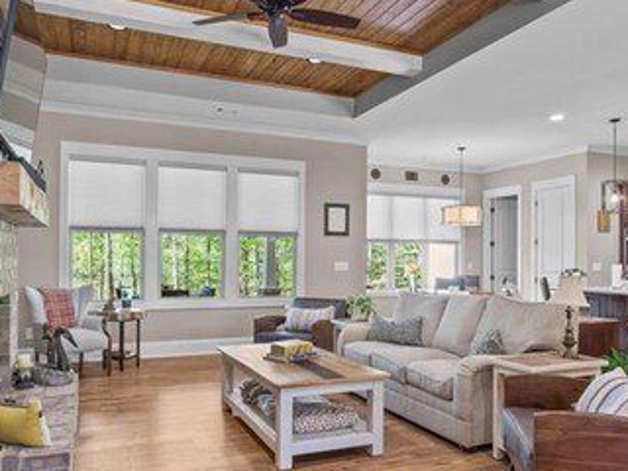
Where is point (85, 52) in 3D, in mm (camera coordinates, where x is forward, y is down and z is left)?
(5598, -1767, 2214)

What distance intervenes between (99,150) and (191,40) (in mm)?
2004

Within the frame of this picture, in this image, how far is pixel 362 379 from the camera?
130 inches

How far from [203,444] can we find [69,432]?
3.03 ft

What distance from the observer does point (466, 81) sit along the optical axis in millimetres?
5375

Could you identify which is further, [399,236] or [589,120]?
[399,236]

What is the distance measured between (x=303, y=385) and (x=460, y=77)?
3.41 meters

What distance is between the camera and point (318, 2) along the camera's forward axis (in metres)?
4.47

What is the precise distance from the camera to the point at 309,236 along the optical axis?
7.44 meters

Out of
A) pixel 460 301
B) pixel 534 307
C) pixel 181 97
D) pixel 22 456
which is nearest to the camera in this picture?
pixel 22 456

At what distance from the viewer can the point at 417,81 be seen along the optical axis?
555 cm

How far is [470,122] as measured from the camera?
6.90 m

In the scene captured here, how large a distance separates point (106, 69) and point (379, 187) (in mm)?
4757

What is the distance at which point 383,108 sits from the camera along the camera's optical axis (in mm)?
6399

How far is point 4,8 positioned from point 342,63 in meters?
2.90

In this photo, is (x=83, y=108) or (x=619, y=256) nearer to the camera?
(x=83, y=108)

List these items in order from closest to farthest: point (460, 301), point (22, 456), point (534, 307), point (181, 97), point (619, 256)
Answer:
point (22, 456) → point (534, 307) → point (460, 301) → point (181, 97) → point (619, 256)

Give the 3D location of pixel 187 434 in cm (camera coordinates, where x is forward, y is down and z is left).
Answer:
(377, 135, 85)

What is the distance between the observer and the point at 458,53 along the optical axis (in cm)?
487

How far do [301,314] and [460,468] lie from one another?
2.96 m

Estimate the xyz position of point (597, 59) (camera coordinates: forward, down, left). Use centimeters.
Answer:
(470, -143, -233)

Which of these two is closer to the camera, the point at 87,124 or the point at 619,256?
the point at 87,124

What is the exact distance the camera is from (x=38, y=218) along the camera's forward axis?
3.40 meters
